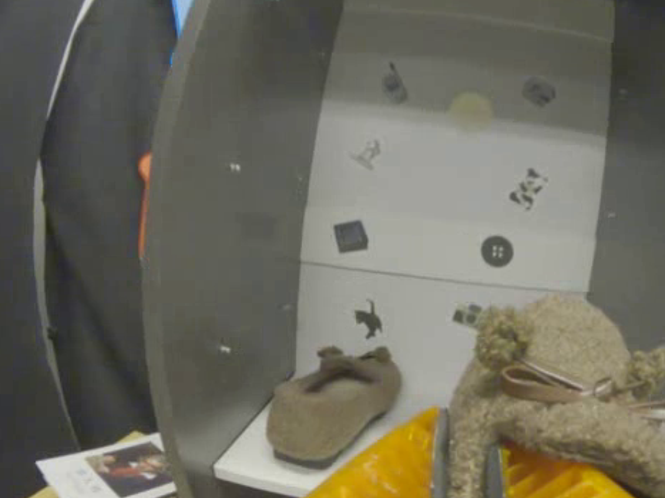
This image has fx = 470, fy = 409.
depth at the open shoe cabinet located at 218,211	14 in.
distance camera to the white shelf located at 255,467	14 in.
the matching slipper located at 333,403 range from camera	14 in.
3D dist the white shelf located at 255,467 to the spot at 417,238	13 in.
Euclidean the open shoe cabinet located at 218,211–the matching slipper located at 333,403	8 in.
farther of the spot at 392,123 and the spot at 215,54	The spot at 392,123.
